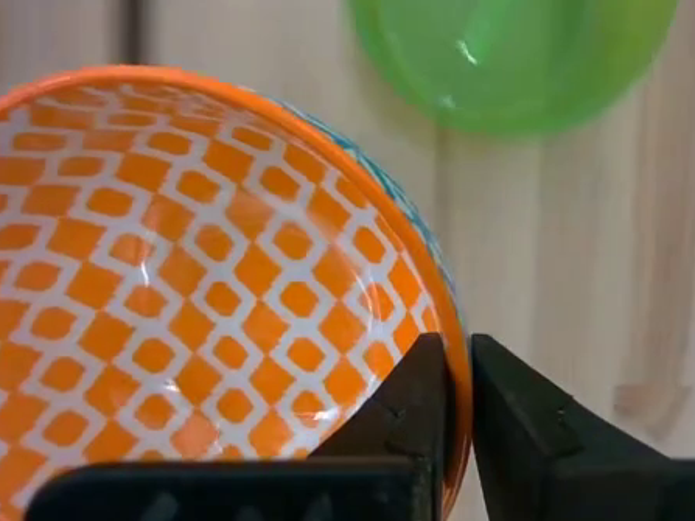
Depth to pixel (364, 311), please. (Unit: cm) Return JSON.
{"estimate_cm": 13.8}

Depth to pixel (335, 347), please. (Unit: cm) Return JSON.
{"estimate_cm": 14.4}

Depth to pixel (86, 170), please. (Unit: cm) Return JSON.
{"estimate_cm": 13.0}

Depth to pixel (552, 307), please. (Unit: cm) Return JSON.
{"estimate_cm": 22.5}

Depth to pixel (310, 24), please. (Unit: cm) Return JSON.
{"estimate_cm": 21.5}

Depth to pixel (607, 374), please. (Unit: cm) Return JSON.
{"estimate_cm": 22.8}

